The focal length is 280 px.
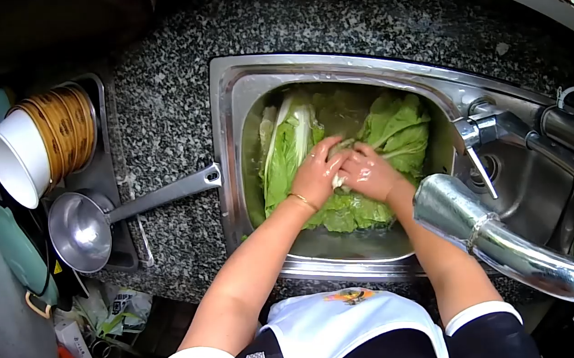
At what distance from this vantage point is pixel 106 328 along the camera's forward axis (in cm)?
92.4

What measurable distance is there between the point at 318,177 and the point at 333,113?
12.2cm

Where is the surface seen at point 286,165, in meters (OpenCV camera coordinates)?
(-0.001, -0.024, 0.493)

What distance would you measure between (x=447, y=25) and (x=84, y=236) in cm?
74.7

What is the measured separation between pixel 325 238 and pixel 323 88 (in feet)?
0.941

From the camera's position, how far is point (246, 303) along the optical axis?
1.081 feet

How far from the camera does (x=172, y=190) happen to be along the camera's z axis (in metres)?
0.389

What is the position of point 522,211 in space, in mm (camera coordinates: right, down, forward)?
(560, 68, 496)

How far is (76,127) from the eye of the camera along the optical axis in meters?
0.337

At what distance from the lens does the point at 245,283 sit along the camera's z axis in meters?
0.335

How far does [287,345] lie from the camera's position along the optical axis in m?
0.226

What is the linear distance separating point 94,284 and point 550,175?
1415 mm

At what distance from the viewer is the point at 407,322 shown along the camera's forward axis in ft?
0.606

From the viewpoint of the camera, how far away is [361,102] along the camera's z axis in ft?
1.526

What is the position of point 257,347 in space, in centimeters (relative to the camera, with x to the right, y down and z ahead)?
(-3.3, 15.9, 23.3)

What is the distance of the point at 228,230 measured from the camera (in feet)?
1.534
